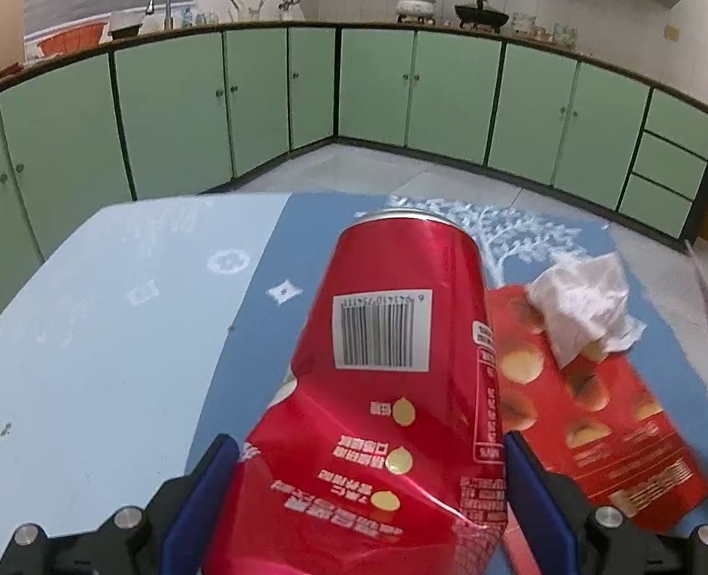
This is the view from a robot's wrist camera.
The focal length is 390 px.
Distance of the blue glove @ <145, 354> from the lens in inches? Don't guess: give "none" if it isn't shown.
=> none
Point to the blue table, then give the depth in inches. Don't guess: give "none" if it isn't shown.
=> <67, 381>, 7.2 inches
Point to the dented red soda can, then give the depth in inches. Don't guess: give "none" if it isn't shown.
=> <386, 406>, 3.9 inches
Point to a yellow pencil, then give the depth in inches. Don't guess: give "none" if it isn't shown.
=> none
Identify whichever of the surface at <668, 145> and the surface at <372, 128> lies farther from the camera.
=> the surface at <372, 128>
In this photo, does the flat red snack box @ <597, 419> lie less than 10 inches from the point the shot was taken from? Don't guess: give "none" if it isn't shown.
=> yes
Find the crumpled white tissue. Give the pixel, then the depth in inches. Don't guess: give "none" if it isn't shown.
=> <584, 298>, 7.7 inches
